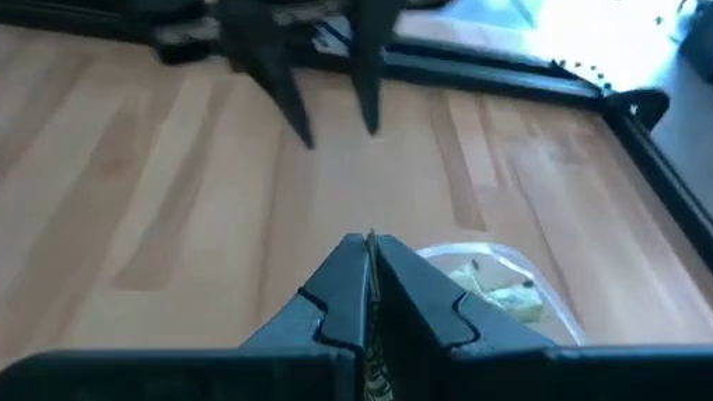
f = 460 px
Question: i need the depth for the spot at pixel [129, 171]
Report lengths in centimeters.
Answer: approx. 33.0 cm

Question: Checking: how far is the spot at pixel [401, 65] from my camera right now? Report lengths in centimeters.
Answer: approx. 48.7 cm

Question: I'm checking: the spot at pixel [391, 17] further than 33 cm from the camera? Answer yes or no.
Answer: no

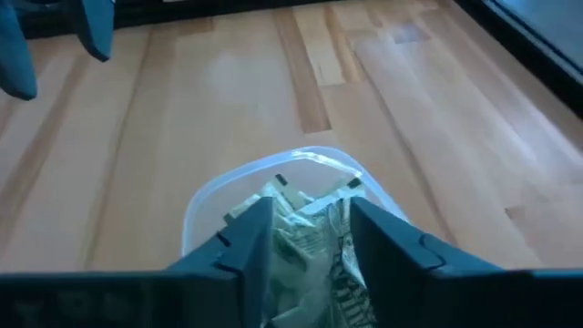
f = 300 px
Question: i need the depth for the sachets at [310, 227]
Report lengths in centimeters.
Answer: approx. 12.6 cm

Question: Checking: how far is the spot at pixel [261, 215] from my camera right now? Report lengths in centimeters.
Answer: approx. 8.8 cm

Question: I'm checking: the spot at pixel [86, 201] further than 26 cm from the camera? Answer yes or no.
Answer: no

